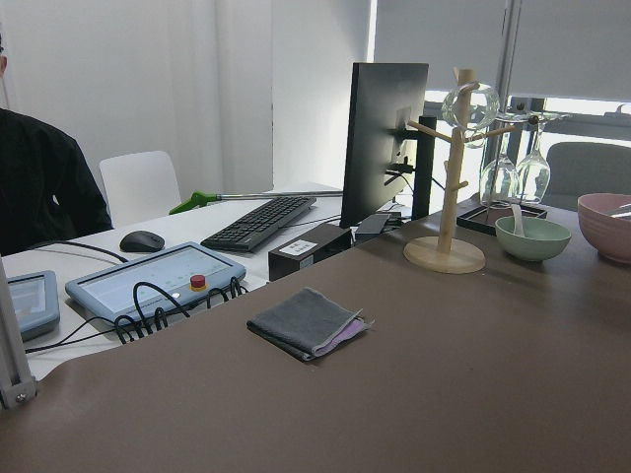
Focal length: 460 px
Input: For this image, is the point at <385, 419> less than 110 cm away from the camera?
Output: yes
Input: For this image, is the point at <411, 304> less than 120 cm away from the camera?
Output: yes
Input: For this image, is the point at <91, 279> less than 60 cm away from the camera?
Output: no
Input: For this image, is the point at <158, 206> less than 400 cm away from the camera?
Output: yes
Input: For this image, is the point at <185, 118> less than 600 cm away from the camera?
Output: yes
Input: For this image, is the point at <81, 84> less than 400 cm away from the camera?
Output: yes
